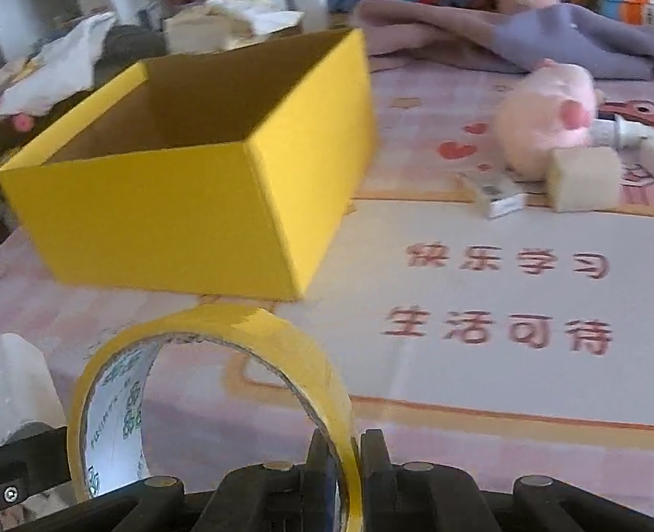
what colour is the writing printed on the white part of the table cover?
the writing is red.
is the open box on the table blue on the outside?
no, the outside of the open box is yellow.
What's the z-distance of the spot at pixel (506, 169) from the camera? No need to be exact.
43 cm
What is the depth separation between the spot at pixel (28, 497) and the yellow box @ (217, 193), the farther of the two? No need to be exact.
17 cm
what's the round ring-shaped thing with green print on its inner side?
a roll of tape
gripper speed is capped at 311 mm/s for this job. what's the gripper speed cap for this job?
311 mm/s
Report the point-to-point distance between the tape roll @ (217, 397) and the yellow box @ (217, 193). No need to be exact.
12 cm
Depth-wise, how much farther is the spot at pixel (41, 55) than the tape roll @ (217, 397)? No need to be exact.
53 cm
